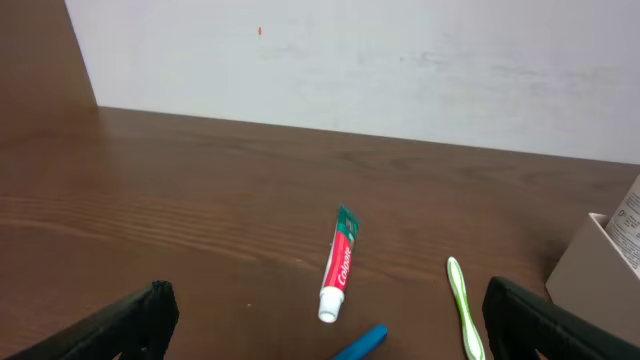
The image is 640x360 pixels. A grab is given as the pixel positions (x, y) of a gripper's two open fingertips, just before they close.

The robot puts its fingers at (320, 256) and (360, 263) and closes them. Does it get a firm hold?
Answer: Yes

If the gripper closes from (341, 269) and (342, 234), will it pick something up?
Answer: No

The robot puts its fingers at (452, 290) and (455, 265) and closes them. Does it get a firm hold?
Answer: No

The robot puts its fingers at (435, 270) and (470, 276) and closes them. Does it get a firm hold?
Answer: Yes

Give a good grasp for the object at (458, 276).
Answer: [[437, 278], [472, 282]]

